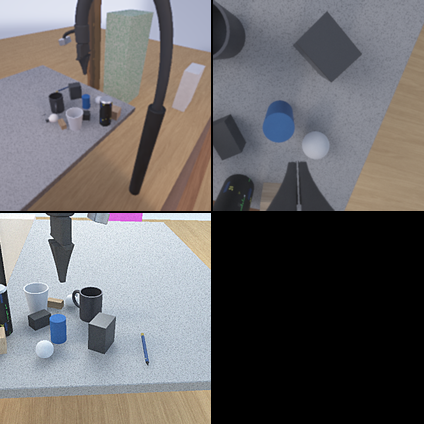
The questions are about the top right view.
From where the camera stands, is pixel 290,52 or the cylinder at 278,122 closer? The cylinder at 278,122 is closest.
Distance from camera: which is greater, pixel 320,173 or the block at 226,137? Pixel 320,173 is the more distant one.
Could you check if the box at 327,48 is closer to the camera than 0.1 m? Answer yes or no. no
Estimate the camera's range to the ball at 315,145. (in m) Roughly 0.287 m.
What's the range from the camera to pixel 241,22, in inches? Maybe 10.4 in.
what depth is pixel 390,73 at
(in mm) It's about 320 mm away.
